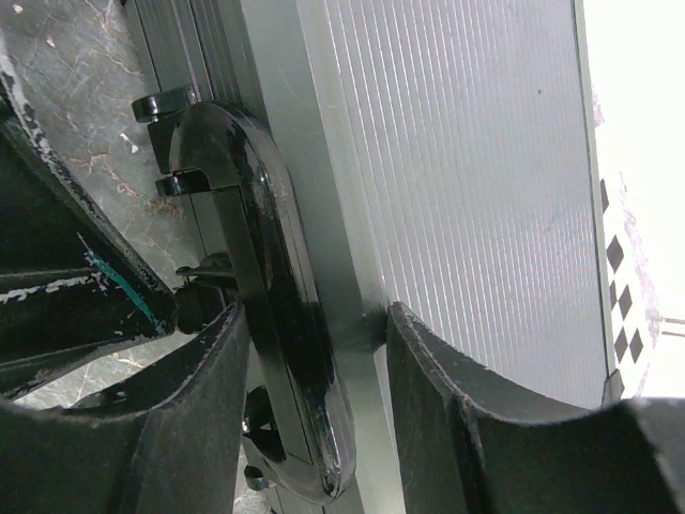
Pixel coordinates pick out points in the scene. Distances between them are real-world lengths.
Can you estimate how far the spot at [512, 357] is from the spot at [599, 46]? 42.1 cm
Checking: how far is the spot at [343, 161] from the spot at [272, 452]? 10.2 cm
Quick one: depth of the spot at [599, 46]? 48.1 cm
